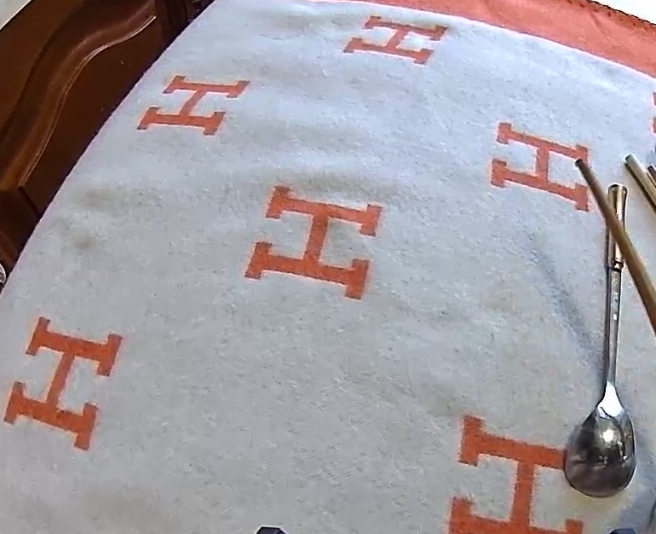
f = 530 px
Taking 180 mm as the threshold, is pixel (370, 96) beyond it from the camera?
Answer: yes
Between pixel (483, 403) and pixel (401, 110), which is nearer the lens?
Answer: pixel (483, 403)
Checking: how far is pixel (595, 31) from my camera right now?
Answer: 301 mm
